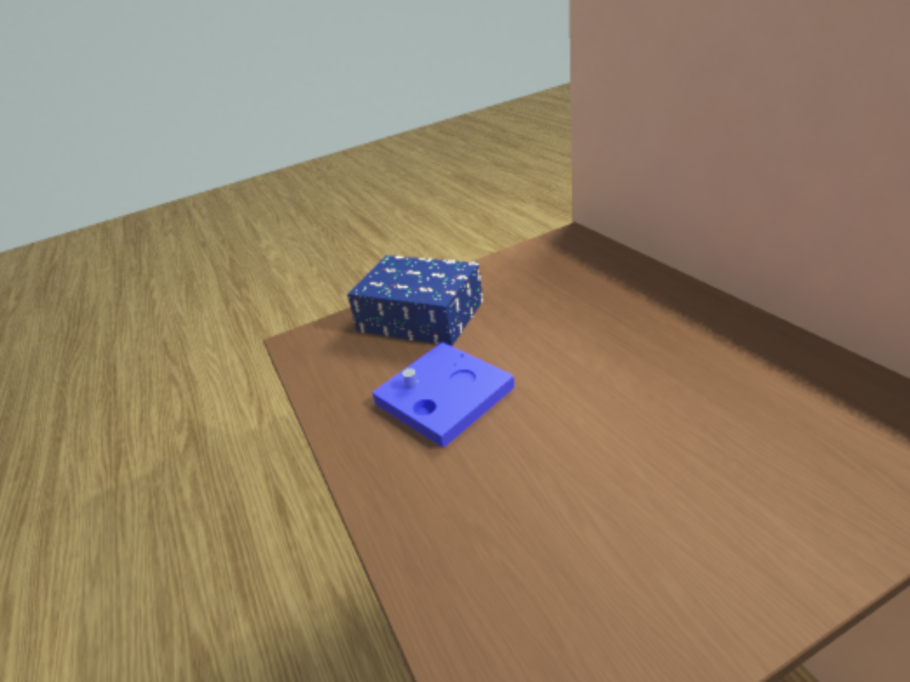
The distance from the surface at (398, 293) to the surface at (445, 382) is 0.226 m.
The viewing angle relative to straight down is 54°.
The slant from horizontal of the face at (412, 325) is 90°.
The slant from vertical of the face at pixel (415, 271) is 90°.
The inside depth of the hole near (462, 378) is 0.005 m.
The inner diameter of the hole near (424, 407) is 0.039 m.
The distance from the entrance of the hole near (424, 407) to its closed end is 0.018 m.
